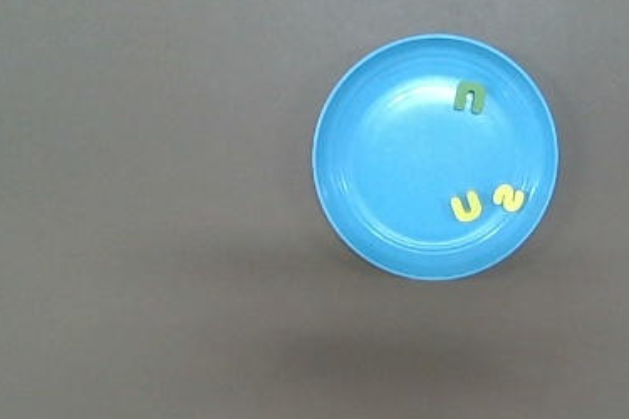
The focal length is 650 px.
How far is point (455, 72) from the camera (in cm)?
52.1
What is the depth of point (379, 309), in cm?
57.8
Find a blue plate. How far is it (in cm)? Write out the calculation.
Pixel: (381, 166)
Opposite edges: (312, 158), (557, 158)
Apparent span = 557 − 312 = 245 px
Actual span ≈ 19.6 cm
Distance = focal length × actual span / apparent span = 650 × 19.6 / 245 = 52.0 cm
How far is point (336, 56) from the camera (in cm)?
52.9
